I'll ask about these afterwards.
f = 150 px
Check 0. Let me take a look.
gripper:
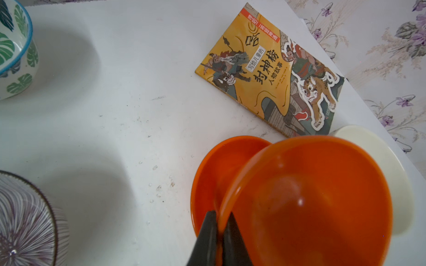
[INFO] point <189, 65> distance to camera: 242 millimetres.
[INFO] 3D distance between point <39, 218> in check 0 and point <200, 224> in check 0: 134 millimetres.
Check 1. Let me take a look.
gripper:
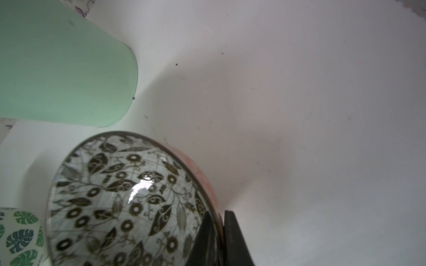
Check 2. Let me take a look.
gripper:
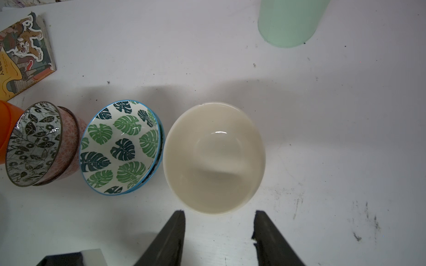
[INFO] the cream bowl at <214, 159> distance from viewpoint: 221 millimetres.
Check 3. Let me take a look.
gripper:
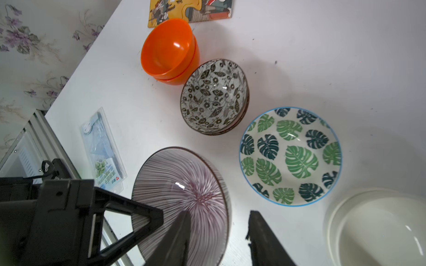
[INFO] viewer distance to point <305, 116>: 206 millimetres.
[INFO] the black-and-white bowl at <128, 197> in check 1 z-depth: 129 millimetres.
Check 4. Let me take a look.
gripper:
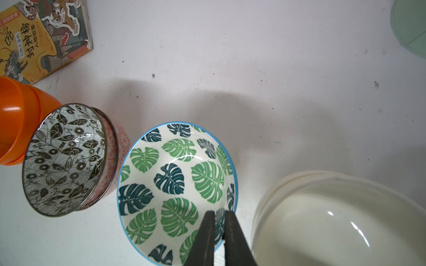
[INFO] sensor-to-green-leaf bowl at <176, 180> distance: 194 millimetres.
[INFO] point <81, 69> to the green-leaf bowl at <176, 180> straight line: 280 millimetres.
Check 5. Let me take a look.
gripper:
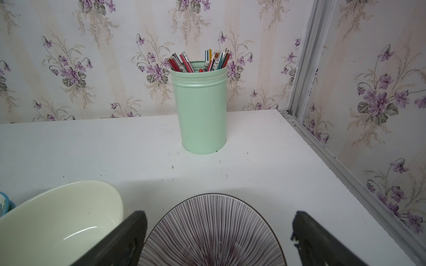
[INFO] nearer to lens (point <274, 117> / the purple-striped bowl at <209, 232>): The purple-striped bowl at <209, 232>.
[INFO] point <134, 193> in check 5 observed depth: 257 millimetres.
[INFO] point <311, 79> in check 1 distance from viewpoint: 109 millimetres.
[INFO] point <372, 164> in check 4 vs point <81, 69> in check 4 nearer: Point <372, 164> in check 4.
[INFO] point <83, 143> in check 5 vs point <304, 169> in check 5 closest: Point <304, 169> in check 5.
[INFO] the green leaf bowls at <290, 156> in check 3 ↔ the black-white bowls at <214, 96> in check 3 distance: 163 millimetres.
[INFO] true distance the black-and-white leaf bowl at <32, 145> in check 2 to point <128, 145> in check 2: 162 millimetres.
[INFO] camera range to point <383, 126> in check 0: 299 millimetres.
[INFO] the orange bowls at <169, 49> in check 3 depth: 329 millimetres.
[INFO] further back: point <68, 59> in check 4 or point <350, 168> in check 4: Point <68, 59> in check 4.
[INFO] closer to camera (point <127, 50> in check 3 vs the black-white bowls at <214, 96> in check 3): The black-white bowls at <214, 96> in check 3.
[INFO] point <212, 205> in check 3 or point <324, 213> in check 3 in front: Point <212, 205> in check 3.
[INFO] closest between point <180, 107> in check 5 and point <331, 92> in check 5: Point <180, 107> in check 5.
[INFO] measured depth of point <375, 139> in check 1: 92 millimetres.
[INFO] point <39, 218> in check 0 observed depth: 132 millimetres.
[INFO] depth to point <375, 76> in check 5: 283 millimetres.
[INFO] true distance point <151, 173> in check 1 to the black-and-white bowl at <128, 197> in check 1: 27 millimetres.
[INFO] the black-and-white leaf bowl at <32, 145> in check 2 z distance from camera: 266 millimetres.
